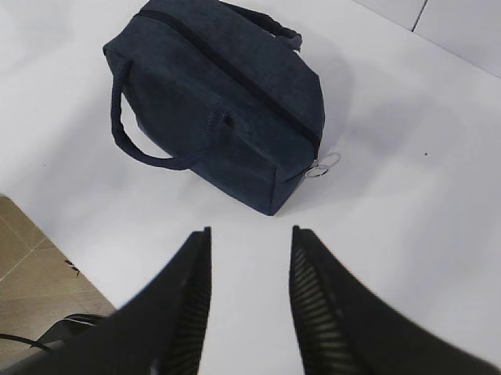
To be in line with the zipper at x=166, y=19, the fingertips should slide 3 inches to the left.
Looking down the gripper's axis, the fingertips are behind the zipper at x=166, y=19 by 12 inches.
